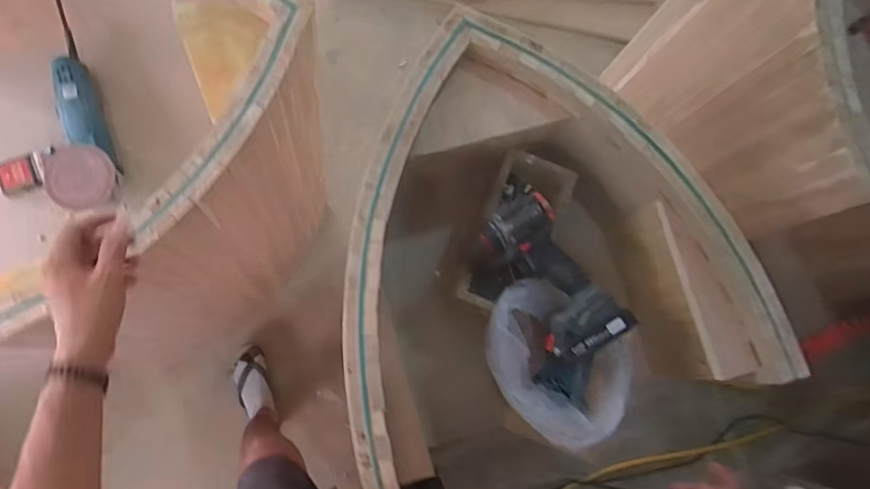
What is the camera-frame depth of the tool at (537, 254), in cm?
68.2
